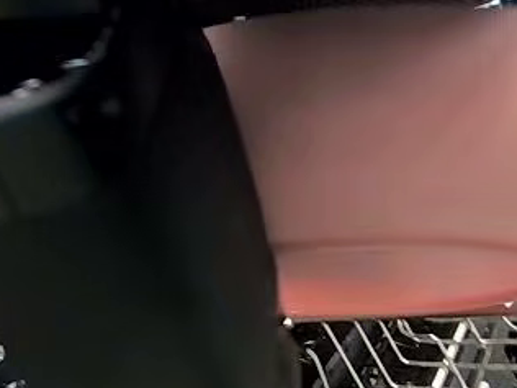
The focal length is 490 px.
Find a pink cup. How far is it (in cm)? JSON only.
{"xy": [465, 161], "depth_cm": 8.8}
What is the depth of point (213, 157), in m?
0.064
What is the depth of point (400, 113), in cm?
8.5
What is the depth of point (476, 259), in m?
0.094
